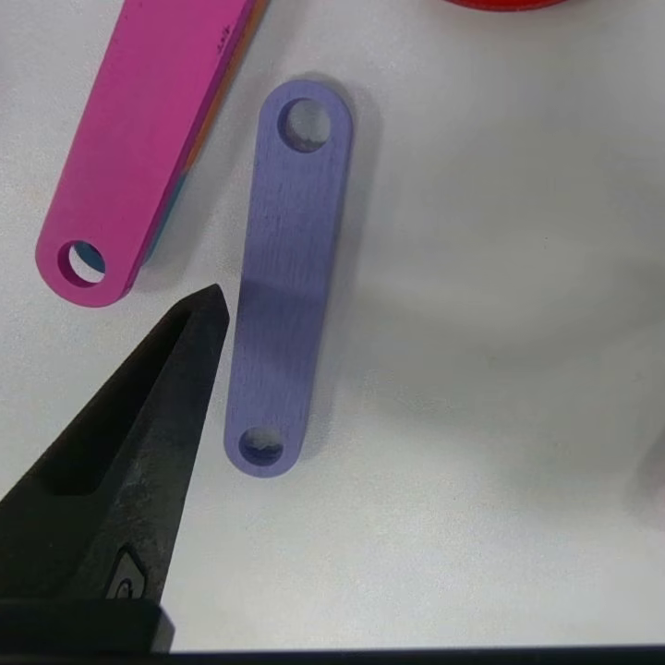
> Set the gripper width for the short purple strip at pixel (289, 278): how wide is it, in inches? Answer in JSON.
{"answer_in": 0.7}
> Can u tell how long the short purple strip at pixel (289, 278) is
Use inches. Answer in JSON.
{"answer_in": 3.5}
> What's the length of the vector from the pink strip at pixel (141, 152) to the short purple strip at pixel (289, 278), in inches? Answer in JSON.
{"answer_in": 1.5}
